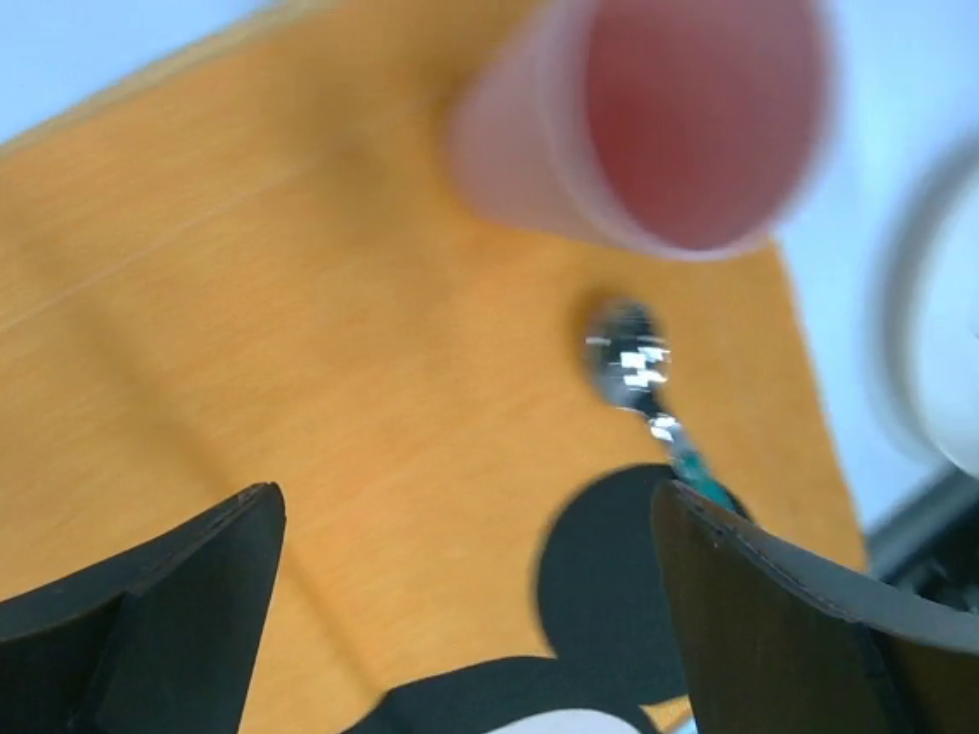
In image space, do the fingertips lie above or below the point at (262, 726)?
above
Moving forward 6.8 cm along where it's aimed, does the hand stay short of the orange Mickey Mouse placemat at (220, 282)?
yep
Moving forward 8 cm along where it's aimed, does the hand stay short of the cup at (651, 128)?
yep
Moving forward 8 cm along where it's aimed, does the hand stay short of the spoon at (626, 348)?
yep
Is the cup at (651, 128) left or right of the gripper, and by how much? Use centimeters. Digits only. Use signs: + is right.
+6.7
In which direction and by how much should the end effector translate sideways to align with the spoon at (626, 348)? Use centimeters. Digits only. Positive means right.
+7.2
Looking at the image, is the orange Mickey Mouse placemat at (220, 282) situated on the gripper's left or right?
left
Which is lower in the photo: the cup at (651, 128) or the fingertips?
the fingertips
